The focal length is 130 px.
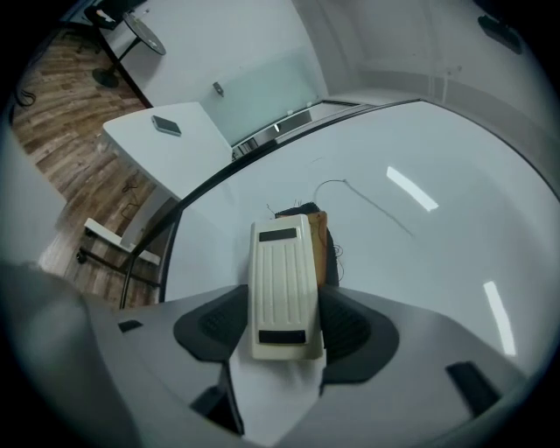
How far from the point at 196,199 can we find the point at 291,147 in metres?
0.27

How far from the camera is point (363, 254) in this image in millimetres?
106

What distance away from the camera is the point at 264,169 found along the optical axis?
253 millimetres

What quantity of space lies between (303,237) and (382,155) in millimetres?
186

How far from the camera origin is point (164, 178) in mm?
313

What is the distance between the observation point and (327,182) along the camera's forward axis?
0.17 m

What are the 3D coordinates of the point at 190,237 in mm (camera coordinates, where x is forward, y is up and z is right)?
(232, -27, -181)

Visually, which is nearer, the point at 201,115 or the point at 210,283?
the point at 210,283

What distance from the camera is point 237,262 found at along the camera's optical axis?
15.6cm

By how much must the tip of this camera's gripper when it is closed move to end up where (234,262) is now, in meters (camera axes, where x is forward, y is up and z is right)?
(0.051, 0.004, -0.052)

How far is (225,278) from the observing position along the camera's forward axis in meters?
0.15

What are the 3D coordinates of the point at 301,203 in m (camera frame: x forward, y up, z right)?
(0.166, 0.026, 0.025)

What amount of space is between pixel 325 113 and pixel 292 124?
0.53 meters

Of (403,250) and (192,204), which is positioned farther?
(192,204)

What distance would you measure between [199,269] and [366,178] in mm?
266

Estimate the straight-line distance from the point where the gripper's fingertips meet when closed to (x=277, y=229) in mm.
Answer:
49

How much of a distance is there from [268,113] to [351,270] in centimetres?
216.1

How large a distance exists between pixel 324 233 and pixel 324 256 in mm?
20

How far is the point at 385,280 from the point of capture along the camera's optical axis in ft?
0.29

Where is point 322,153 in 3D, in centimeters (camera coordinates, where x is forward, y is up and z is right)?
(21.2, 12.5, 7.2)

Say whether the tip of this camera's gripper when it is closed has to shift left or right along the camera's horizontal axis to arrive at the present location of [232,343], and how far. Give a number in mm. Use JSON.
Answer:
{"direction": "left", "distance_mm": 25}

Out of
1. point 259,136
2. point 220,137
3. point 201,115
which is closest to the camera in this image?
point 201,115

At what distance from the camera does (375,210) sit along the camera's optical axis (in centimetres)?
12.2

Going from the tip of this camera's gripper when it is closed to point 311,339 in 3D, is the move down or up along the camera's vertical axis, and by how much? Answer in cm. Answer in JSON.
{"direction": "down", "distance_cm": 2.4}

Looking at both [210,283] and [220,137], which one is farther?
[220,137]

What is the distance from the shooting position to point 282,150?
27.4 cm

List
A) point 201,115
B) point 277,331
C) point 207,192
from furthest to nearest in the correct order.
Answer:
point 201,115 > point 207,192 > point 277,331
